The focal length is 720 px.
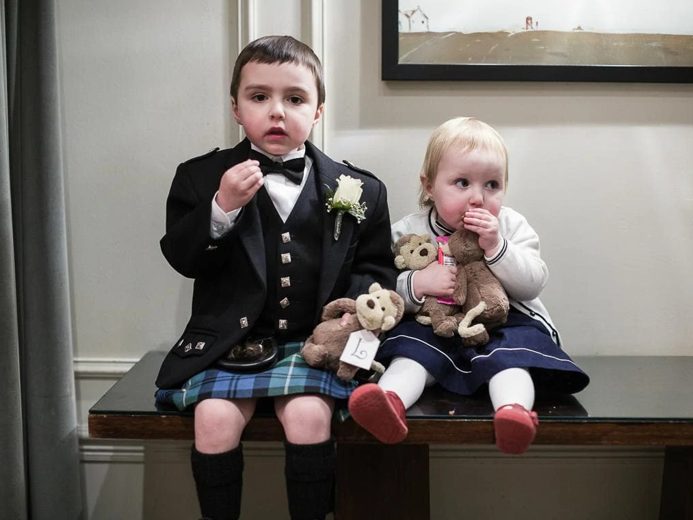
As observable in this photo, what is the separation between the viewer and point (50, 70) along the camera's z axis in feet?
5.57

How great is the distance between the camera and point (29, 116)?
5.58ft

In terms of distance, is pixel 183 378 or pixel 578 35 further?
pixel 578 35

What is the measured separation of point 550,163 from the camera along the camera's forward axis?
1868mm

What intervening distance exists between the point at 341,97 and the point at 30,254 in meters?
0.85

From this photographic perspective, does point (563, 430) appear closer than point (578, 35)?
Yes

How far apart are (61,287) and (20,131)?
0.39 m

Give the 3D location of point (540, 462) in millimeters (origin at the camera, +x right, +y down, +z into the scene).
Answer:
(529, 552, 1956)

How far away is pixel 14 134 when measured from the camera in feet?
5.62

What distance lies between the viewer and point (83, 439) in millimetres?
1932

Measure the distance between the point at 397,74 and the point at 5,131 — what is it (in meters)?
0.94

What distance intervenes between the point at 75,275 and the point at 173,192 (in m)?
0.52

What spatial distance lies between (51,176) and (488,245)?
104 centimetres

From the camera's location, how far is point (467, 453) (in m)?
1.95

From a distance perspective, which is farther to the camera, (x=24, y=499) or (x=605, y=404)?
(x=24, y=499)

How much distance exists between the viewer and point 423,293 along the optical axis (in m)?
1.55

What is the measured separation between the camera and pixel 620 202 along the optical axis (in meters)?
1.89

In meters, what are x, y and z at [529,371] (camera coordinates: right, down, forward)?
(0.38, 0.23, 1.48)

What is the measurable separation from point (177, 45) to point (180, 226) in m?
0.61

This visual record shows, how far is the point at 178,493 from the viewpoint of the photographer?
195cm

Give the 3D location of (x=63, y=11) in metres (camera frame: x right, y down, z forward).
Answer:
(-0.71, -0.63, 1.80)
